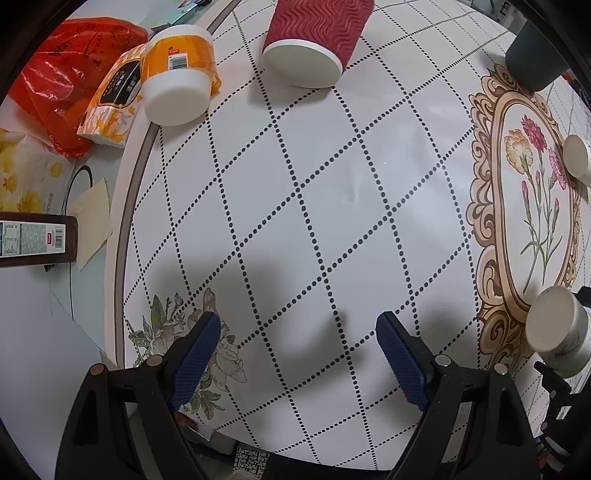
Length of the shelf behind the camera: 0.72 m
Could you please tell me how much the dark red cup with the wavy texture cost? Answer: I can't tell what the cup cost from a photo.
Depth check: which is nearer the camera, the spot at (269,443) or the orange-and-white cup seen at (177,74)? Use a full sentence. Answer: Weighing the spot at (269,443) against the orange-and-white cup seen at (177,74) for camera distance, the nearer is the orange-and-white cup seen at (177,74).
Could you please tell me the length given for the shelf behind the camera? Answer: The shelf behind the camera is given as 0.72 m long.
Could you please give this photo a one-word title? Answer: Tabletop
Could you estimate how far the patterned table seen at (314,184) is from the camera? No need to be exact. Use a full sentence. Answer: The distance between the camera and the patterned table seen at (314,184) comes out to 6 in.
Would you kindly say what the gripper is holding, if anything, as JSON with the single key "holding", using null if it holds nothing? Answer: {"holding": null}
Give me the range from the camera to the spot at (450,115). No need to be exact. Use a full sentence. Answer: The range from the camera to the spot at (450,115) is 6 in.
